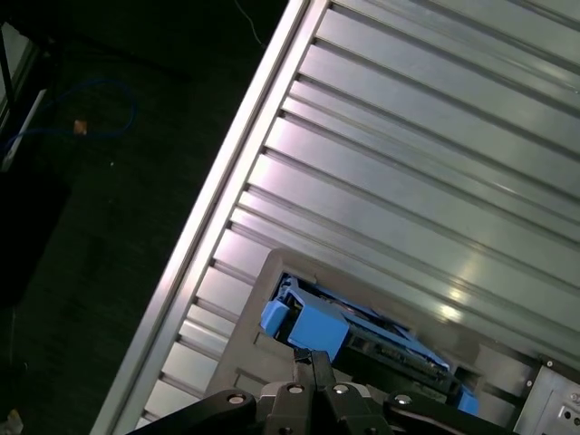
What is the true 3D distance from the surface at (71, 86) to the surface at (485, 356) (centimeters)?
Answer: about 138.6 centimeters
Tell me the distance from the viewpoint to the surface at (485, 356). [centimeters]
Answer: about 33.8 centimeters
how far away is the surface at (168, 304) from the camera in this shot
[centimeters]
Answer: about 35.1 centimeters
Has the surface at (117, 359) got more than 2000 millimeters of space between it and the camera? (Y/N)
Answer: N
